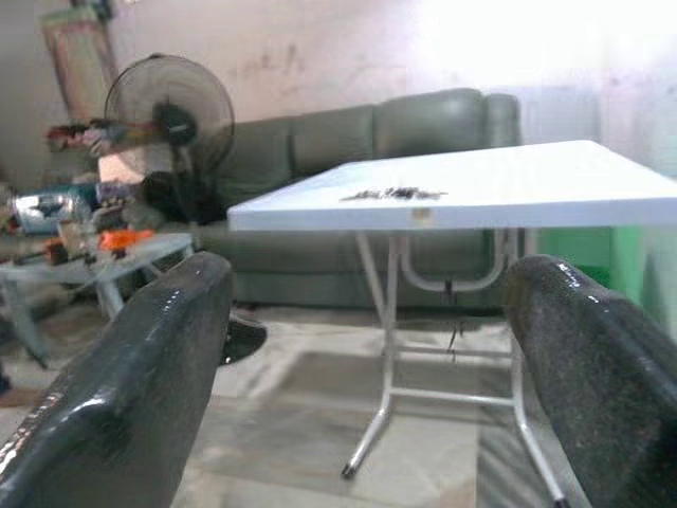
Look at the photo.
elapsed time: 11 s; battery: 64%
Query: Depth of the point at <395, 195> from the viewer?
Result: about 31.7 inches
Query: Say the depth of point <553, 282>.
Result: about 3.3 inches
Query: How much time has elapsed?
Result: 11 s have elapsed.
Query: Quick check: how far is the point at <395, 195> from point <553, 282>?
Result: about 28.8 inches
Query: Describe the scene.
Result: A folding table with a pale top and metal legs stands on a tiled floor in front of a dark couch. To the left are a fan and a low table cluttered with various items. Two dark gripper fingers reach in from the lower edges of the view.
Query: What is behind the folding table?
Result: A dark couch is behind the folding table.
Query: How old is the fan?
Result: Can't tell from the photo.
